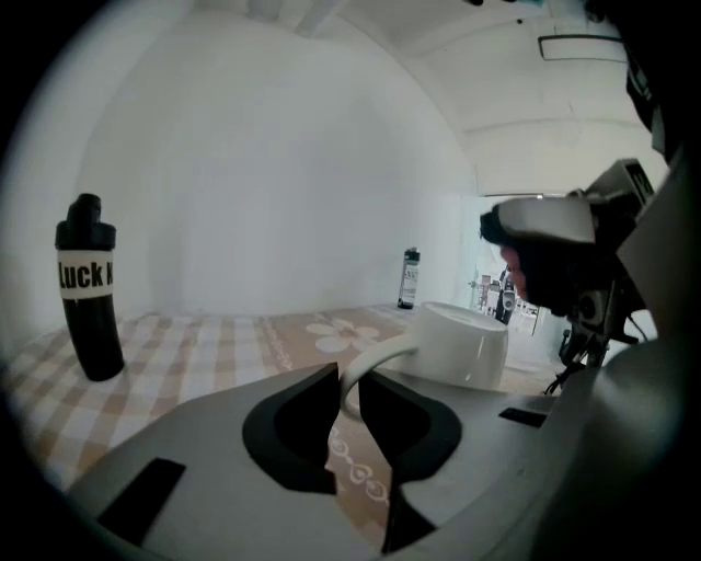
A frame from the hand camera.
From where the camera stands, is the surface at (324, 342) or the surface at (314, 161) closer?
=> The surface at (324, 342).
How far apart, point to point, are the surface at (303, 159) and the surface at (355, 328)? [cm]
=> 50.8 centimetres.
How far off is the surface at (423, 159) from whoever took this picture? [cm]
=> 79.4 centimetres.
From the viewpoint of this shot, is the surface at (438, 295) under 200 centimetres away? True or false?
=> True.
